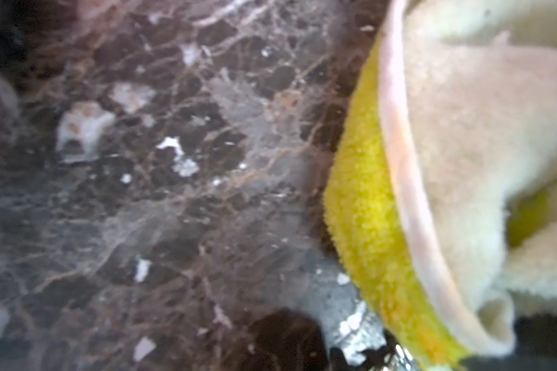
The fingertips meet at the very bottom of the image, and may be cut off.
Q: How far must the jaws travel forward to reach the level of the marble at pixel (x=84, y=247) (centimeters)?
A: 1.0
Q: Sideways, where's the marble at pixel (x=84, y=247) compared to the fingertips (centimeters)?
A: 6.3 to the left
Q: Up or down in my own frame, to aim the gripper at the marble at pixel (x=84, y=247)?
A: up
